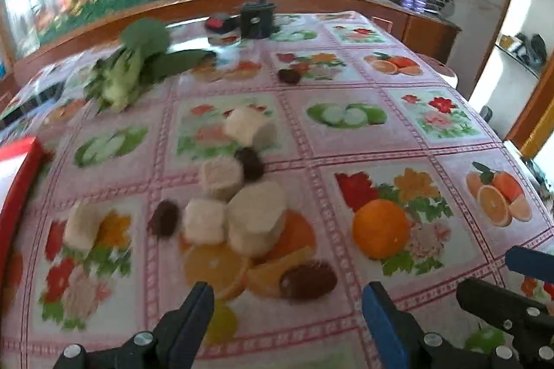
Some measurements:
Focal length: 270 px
If you reflected this image in a mirror held along its side edge, would the reflection show the dark brown wrinkled date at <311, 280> to the left or right of the dark brown fruit at <162, 225>? Answer: left
In the camera image, is it false that the dark brown fruit at <162, 225> isn't on the dark brown wrinkled date's left? Answer: yes
